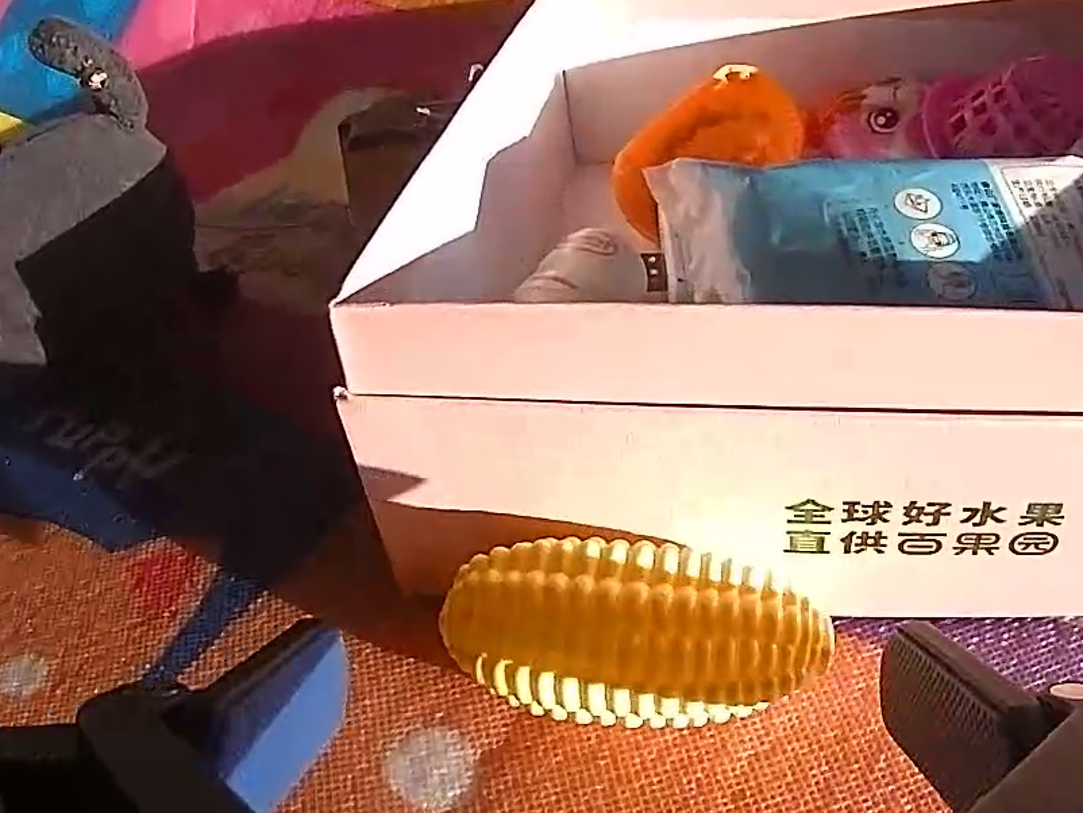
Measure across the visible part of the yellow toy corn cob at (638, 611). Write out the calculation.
Actual size ≈ 2.6 cm
Edge pixels: (630, 726), (643, 541)
Size in pixels = √((643 − 630)² + (726 − 541)²) = 185 px
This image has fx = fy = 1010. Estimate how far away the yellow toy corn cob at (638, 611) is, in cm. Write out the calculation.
Depth = focal length × actual size ÷ size in pixels = 1010 × 2.6 ÷ 185 = 14.2 cm
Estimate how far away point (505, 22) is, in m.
0.38
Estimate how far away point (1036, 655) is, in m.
0.17
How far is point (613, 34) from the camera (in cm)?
30.9
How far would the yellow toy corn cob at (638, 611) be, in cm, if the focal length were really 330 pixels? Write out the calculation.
Depth = focal length × actual size ÷ size in pixels = 330 × 2.6 ÷ 185 = 4.6 cm
